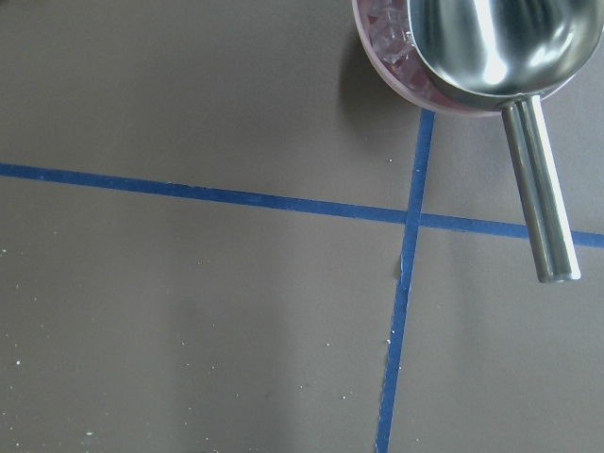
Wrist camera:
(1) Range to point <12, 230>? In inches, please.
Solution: Approx. 13.5 in
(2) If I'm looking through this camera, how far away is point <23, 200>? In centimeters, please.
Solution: Approx. 34.0 cm
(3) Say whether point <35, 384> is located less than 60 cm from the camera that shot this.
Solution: Yes
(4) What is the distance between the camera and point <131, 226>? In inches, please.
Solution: Approx. 13.3 in
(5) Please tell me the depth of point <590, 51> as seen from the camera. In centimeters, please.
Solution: Approx. 22.1 cm
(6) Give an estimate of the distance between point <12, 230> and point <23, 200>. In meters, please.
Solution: Approx. 0.025 m
